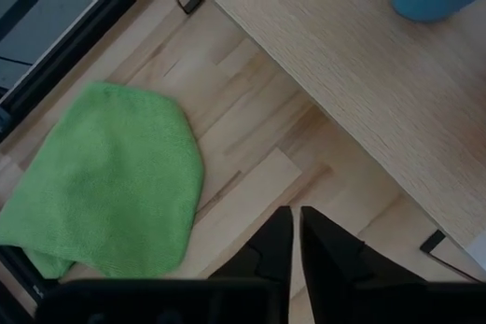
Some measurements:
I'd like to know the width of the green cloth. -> 20.6 cm
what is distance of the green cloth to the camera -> 31.9 cm
